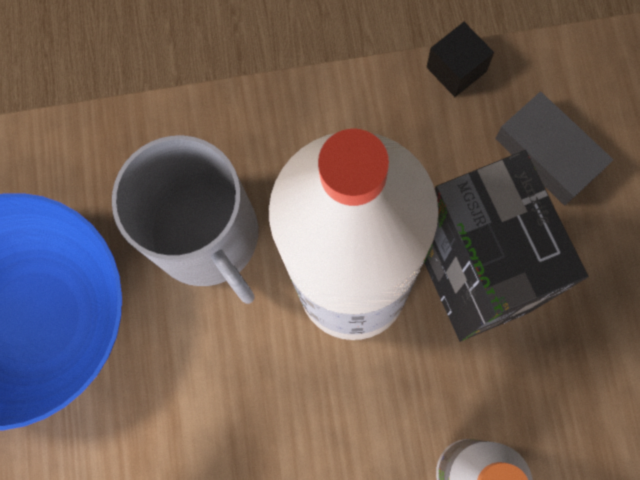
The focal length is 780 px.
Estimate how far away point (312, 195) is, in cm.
36.1
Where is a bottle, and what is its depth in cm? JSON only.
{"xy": [353, 229], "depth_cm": 35.9}
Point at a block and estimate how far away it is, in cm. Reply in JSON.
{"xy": [459, 59], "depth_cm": 63.3}
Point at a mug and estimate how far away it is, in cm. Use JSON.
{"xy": [187, 212], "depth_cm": 64.8}
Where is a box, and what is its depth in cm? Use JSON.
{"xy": [499, 246], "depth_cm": 47.0}
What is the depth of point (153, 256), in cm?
53.3
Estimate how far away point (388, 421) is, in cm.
60.7
